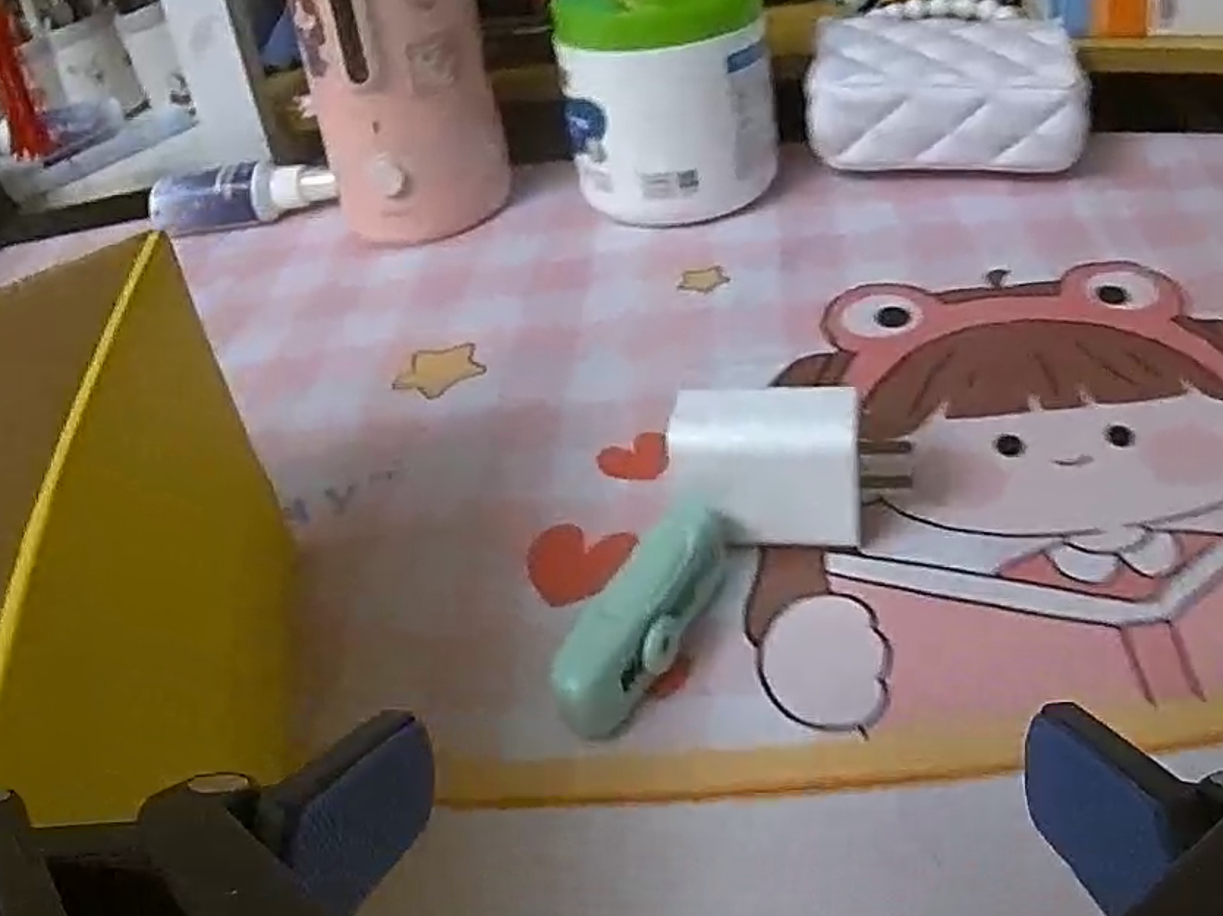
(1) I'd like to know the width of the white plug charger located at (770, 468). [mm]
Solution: Somewhere near 46 millimetres.
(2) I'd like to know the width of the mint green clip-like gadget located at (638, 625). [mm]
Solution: Somewhere near 25 millimetres.
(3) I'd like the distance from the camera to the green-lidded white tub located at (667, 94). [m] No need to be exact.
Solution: Its depth is about 0.44 metres.
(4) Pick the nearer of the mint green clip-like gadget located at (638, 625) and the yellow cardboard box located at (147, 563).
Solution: The yellow cardboard box is nearer.
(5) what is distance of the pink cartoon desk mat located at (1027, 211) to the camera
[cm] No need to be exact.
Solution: The pink cartoon desk mat located at (1027, 211) sits about 47 centimetres away.
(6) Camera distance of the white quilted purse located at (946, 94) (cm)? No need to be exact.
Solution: The camera is 46 centimetres from the white quilted purse located at (946, 94).
